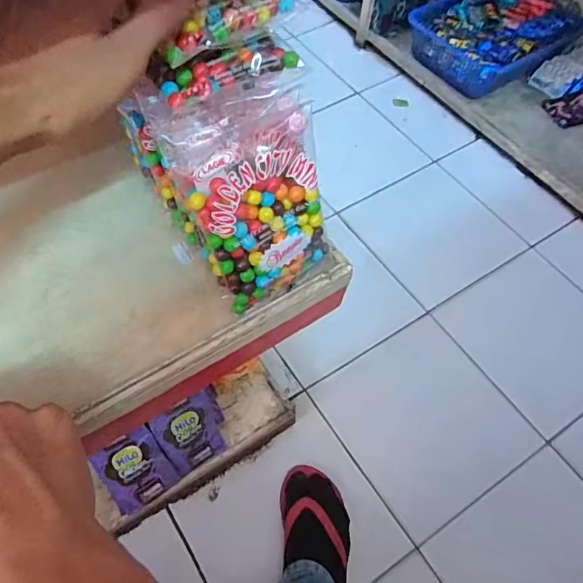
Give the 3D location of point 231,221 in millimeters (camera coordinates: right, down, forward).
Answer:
(-38, -44, 290)

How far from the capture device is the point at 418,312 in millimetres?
943

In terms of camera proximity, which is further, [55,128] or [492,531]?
[492,531]

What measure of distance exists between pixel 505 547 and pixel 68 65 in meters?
1.099

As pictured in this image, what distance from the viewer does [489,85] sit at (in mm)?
1147

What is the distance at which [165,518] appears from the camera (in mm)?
711

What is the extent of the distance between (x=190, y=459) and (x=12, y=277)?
1.371ft

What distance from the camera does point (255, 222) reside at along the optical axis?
0.306 metres

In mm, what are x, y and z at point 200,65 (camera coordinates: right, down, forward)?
(-55, -134, 276)

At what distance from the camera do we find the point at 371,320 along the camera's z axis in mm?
946

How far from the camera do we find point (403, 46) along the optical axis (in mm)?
1285

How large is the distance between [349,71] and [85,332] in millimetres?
1199

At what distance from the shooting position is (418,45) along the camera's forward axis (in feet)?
4.120

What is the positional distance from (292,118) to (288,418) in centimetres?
56.3

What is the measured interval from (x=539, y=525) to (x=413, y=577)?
1.151 feet

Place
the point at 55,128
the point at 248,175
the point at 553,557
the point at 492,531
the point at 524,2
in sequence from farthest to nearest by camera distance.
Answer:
the point at 524,2
the point at 492,531
the point at 553,557
the point at 248,175
the point at 55,128

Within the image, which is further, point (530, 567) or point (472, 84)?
point (472, 84)

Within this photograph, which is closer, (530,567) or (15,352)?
(15,352)

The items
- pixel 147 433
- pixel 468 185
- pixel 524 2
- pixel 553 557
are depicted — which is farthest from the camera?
pixel 524 2

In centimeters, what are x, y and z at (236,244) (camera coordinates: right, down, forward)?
(-3.7, -3.1, 30.2)

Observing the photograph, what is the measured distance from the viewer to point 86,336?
0.337 meters

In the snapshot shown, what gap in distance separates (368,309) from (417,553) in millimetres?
430

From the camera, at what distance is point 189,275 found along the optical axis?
0.369m
